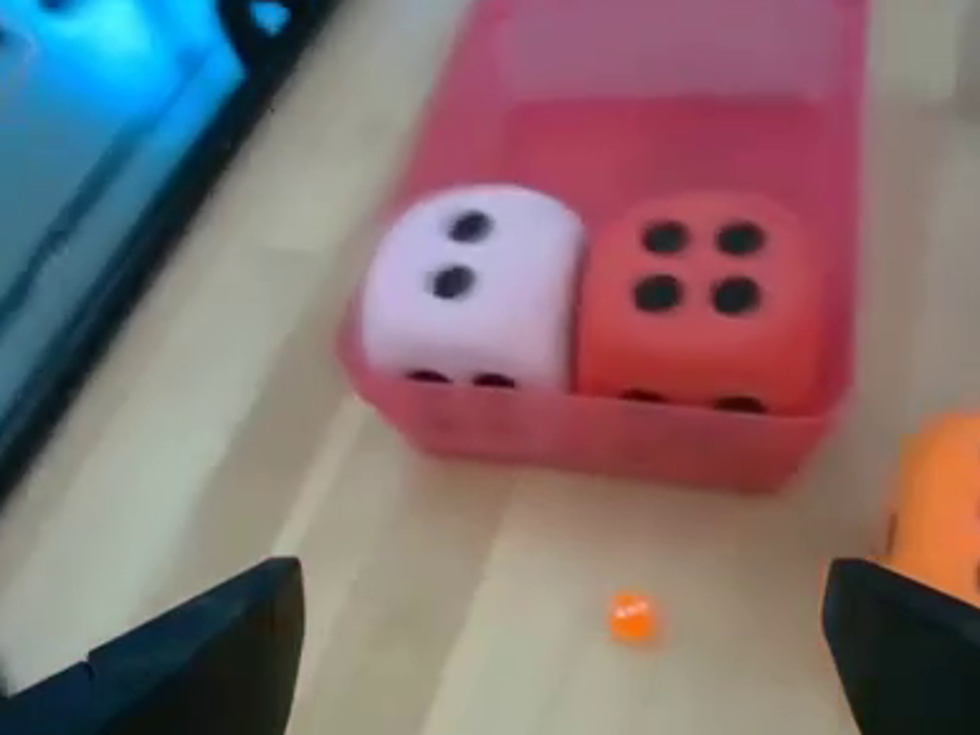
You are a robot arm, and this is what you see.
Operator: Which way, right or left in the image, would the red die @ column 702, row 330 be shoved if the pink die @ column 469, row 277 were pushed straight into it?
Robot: Right.
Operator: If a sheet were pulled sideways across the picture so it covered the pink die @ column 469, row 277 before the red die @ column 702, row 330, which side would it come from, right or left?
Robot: Left.
